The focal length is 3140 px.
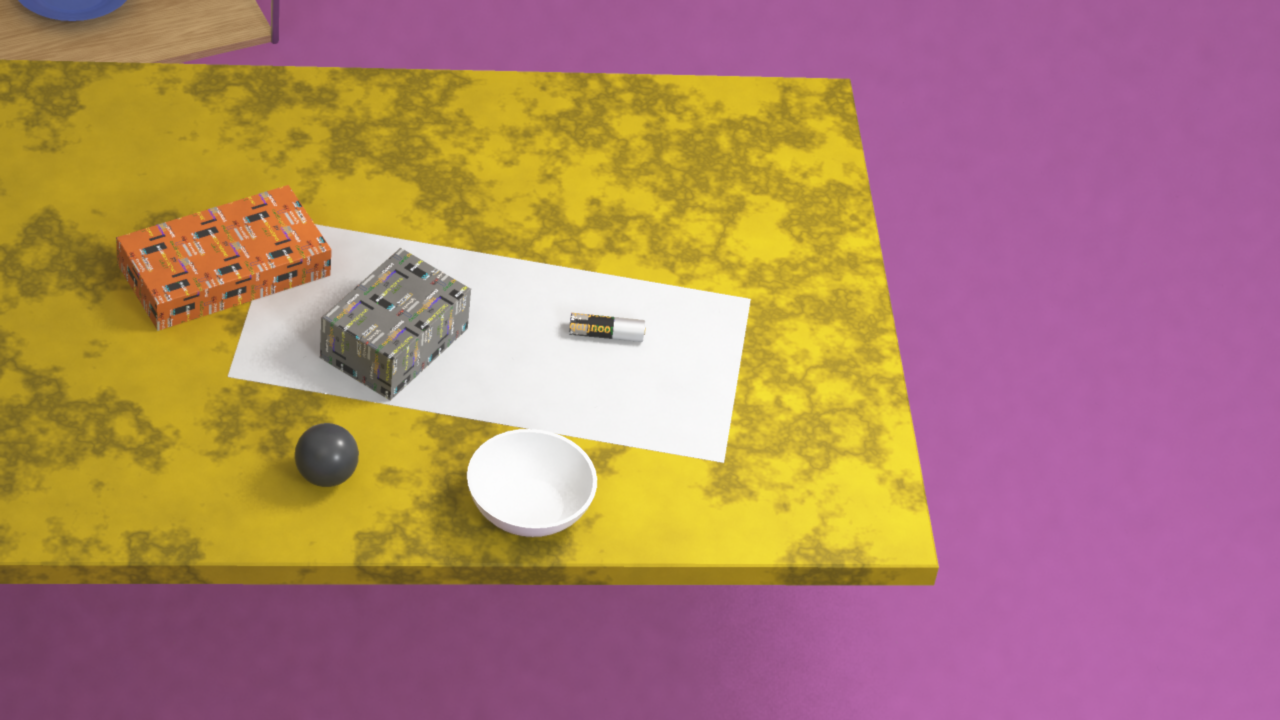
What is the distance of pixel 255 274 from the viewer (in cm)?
290.3

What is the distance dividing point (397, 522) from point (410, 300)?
0.737 ft

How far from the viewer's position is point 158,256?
290.3 cm

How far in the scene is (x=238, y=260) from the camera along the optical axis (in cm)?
291.0

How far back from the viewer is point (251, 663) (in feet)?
11.400

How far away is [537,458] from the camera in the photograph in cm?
280.9

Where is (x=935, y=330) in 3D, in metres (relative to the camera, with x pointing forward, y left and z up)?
(3.932, -0.371, 0.037)

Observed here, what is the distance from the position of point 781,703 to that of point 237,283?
0.929 meters

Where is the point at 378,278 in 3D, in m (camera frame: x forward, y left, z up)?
(2.885, 0.241, 0.075)

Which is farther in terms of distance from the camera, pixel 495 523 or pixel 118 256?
pixel 118 256

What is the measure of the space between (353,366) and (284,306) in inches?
4.37

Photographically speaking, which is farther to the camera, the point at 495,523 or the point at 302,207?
the point at 302,207

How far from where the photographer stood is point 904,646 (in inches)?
141.08

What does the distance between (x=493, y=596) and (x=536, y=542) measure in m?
0.820

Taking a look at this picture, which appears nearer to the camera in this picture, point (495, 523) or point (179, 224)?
point (495, 523)

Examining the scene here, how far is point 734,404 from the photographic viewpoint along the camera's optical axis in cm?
290.0

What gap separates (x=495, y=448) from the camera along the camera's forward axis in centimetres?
279.3
